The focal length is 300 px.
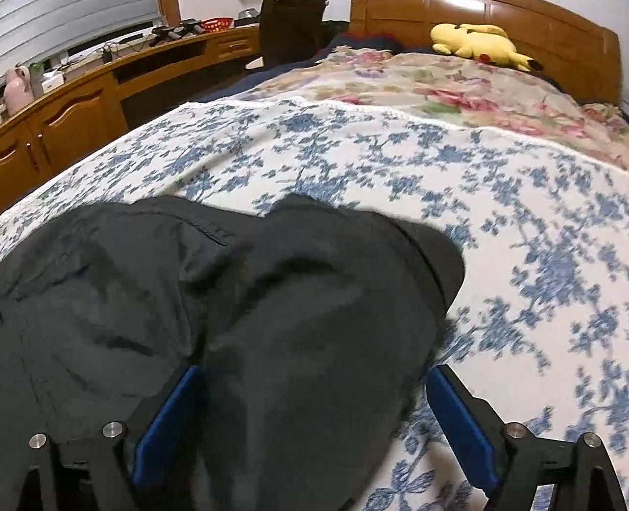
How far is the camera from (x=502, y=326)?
6.93 inches

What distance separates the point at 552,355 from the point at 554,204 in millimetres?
220

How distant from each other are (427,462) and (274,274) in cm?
11.8

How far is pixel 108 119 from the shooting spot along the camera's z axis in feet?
3.108

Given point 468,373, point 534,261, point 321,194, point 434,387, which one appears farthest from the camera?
point 321,194

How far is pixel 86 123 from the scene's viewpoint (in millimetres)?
861

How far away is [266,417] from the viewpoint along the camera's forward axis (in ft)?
0.342

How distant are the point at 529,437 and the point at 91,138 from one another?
1386 mm

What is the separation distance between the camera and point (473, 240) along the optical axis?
24.3 cm

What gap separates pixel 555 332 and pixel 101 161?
2.600 ft

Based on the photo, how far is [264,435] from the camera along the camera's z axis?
0.332 ft

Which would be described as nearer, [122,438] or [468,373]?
[122,438]

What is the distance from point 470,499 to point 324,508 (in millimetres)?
69

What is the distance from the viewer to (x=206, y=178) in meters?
0.370

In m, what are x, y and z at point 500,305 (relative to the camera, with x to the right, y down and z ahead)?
(0.137, 0.034, 0.190)

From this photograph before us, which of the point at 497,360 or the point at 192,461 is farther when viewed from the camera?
the point at 497,360

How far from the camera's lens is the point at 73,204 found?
395 mm

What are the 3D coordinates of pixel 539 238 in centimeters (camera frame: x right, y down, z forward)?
(22.1, -2.3, 23.8)

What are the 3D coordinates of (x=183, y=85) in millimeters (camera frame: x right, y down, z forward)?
(-646, -868, 1244)

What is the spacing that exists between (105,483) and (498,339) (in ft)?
0.701

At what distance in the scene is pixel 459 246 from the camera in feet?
0.784

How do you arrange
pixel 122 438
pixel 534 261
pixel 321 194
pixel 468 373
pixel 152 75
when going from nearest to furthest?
pixel 122 438 → pixel 468 373 → pixel 534 261 → pixel 321 194 → pixel 152 75

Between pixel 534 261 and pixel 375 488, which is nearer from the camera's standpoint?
pixel 375 488
